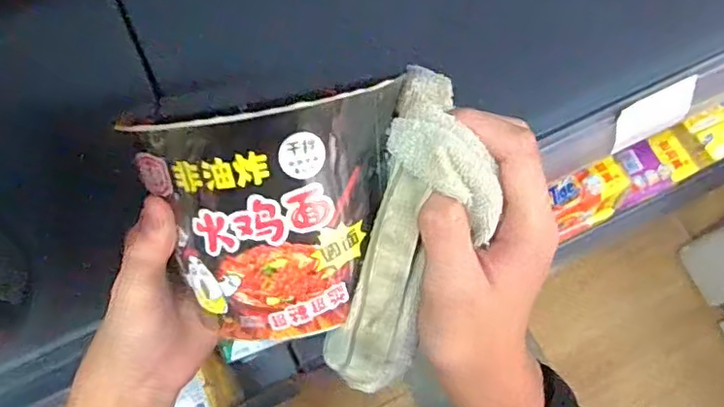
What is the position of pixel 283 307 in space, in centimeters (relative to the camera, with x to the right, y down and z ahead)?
(-3.4, 4.4, 25.3)

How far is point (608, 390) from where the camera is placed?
2.735 ft

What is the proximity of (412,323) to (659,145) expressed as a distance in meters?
0.58

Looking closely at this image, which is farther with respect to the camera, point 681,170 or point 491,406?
point 681,170

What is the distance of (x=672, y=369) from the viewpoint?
0.85m

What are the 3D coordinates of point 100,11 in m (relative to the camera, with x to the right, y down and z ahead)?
(-0.199, -0.146, 0.452)

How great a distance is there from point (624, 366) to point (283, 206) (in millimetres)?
770

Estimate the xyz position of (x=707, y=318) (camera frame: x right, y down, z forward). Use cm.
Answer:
(50.8, 16.8, 86.6)

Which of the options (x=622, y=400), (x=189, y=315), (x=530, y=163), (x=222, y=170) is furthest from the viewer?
(x=622, y=400)

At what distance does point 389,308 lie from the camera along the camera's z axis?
262 millimetres

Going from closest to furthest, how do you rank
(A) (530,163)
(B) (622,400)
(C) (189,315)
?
(A) (530,163)
(C) (189,315)
(B) (622,400)

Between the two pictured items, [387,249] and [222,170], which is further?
[387,249]

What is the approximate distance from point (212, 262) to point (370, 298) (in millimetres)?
69

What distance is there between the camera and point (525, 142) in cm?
25.4

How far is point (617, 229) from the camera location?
0.81 m

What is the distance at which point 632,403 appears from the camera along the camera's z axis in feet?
2.73

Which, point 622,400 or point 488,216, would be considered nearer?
point 488,216

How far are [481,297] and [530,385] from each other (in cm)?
5.7

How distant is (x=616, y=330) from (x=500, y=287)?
0.69m

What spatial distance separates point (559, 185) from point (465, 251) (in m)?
0.43

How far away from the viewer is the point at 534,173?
0.25m

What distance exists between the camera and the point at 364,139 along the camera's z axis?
25.2 cm

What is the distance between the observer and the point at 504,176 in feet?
0.84
